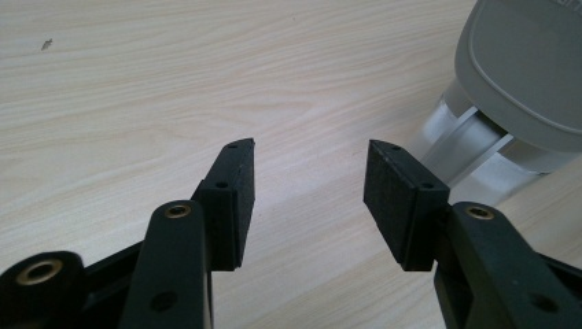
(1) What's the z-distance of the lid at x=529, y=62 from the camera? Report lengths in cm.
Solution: Approx. 11.3 cm.
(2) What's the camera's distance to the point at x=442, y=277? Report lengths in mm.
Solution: Approx. 75 mm.
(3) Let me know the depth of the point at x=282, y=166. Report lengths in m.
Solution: Approx. 0.218 m.
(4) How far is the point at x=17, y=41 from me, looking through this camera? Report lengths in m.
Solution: Approx. 0.252 m.
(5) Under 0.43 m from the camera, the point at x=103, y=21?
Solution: Yes.
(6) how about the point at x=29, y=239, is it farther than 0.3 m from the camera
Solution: No.
